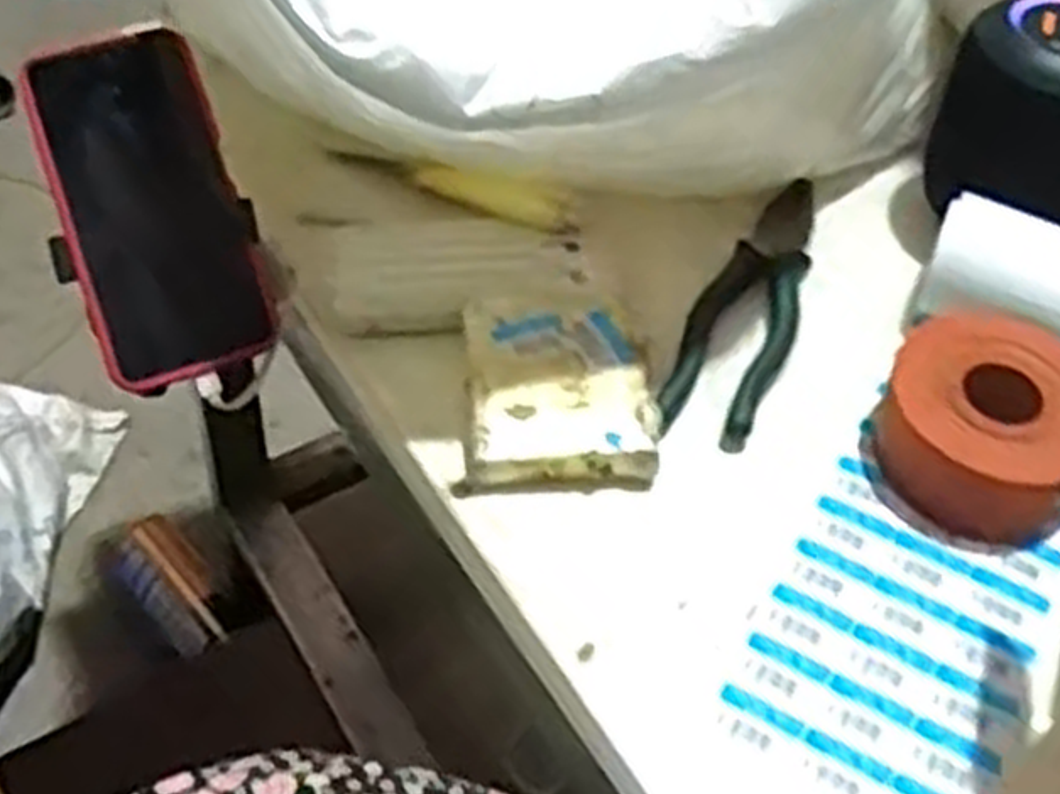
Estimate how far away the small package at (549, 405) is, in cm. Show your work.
Edge pixels: (468, 406), (657, 407)
Physical size across the line of sight ≈ 8.9 cm
Size in the image = √((657 - 468)² + (407 - 406)²) = 189 px
Focal length ≈ 1300 px
Depth = focal length · physical size / size in the image = 1300 · 8.9 / 189 = 61.2 cm
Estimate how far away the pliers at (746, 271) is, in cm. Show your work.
Edge pixels: (813, 188), (719, 442)
Physical size across the line of sight ≈ 14.1 cm
Size in the image = √((813 - 719)² + (442 - 188)²) = 271 px
Depth = focal length · physical size / size in the image = 1300 · 14.1 / 271 = 67.6 cm
